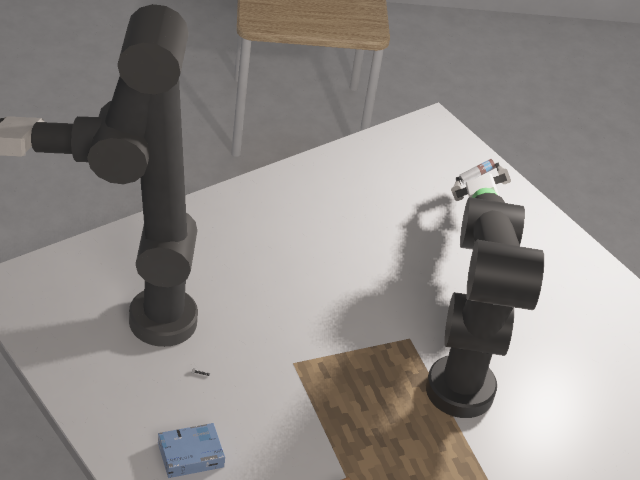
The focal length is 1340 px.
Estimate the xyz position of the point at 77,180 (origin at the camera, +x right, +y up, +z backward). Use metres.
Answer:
(-0.711, 0.174, -3.939)

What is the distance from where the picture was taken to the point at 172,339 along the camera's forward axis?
2.274 metres

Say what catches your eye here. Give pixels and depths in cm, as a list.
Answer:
- battery [477, 171]: 255.2 cm

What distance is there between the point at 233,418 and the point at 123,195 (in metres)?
1.826

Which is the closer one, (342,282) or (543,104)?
(342,282)

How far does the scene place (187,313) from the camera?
230.1 cm

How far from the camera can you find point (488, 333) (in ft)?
6.912

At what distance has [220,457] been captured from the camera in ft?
6.882

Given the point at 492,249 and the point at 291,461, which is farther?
the point at 291,461

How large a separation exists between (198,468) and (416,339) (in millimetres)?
484

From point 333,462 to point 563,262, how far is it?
2.222 feet

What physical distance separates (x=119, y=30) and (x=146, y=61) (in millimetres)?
2689

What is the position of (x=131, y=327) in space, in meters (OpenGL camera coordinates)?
(-0.322, -0.149, -2.294)

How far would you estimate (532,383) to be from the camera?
232.3cm

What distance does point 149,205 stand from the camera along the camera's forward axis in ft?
6.898

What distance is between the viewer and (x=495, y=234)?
2.099m

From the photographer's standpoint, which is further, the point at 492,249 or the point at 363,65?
the point at 363,65

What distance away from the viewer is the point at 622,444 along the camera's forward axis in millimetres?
2246
